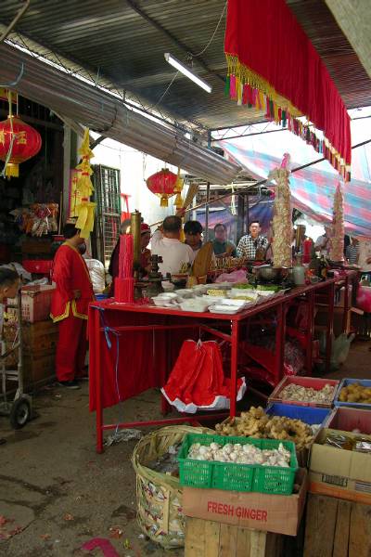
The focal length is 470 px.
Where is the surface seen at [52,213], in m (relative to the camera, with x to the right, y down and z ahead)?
(-2.23, -1.10, 7.84)

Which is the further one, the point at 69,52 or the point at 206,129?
the point at 206,129

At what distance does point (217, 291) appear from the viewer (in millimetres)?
3668

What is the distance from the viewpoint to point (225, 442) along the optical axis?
7.40 ft

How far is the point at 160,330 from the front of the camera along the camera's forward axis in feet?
13.8

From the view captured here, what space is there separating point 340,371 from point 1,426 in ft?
13.7

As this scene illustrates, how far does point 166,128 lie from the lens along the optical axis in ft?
26.4

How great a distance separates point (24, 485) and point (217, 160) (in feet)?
27.1

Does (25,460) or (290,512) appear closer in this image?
(290,512)

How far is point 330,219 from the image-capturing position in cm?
1031

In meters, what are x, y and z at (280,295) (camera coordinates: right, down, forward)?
(0.85, 0.15, 4.16)

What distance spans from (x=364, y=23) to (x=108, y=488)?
2.89 m

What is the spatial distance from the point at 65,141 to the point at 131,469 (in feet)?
21.6

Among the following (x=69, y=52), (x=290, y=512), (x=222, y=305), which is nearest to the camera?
(x=290, y=512)

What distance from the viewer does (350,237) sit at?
1196 centimetres

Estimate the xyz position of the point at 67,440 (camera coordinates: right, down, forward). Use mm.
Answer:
(-951, 1301, 3760)

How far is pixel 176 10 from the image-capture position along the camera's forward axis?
562 cm

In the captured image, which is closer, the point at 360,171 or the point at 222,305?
the point at 222,305

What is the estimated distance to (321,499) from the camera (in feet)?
7.03

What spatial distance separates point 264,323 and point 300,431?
249 centimetres

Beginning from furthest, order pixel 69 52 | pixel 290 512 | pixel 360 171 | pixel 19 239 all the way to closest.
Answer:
pixel 360 171
pixel 19 239
pixel 69 52
pixel 290 512

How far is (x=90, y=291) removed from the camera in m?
5.23

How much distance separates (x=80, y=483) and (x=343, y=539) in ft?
5.68
